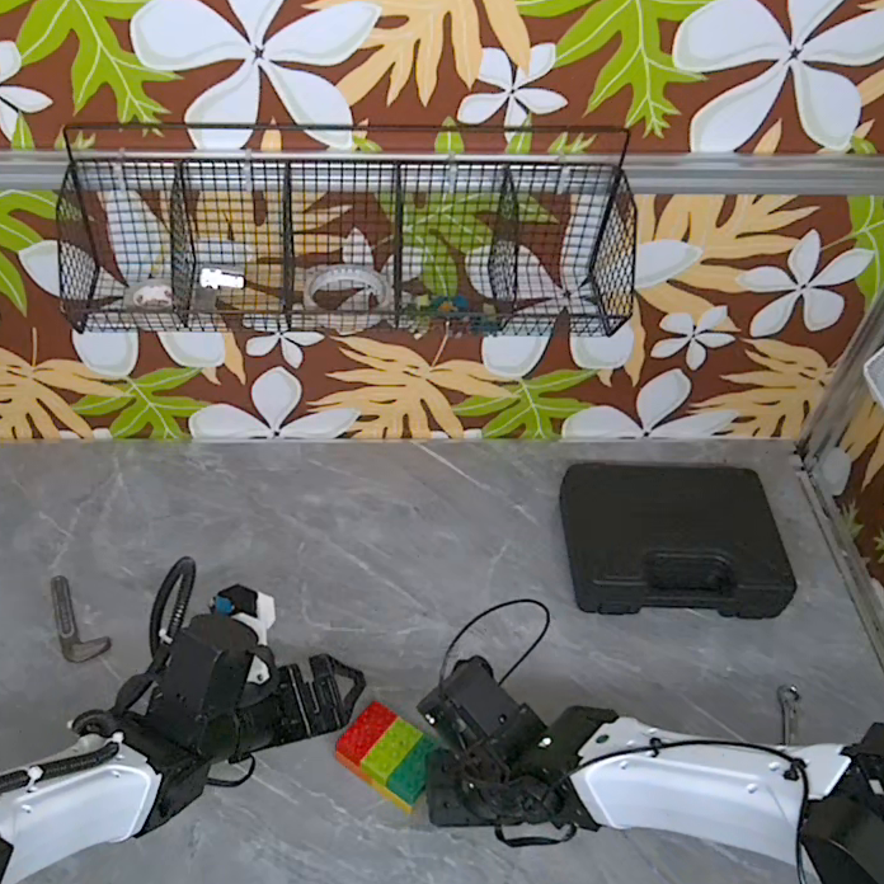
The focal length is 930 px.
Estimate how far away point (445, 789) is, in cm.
82.3
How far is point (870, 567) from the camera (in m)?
1.161
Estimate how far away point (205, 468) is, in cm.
121.2
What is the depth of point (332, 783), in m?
0.938
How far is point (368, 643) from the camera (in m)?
1.050
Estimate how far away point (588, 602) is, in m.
1.046
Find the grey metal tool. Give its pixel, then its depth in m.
(75, 649), 1.026 m
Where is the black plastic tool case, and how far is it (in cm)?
(722, 546), 104.8 cm
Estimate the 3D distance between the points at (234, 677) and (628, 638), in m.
0.531
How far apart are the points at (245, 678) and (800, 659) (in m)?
0.665
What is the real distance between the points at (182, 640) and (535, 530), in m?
0.585
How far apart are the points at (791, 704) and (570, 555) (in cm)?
28.8
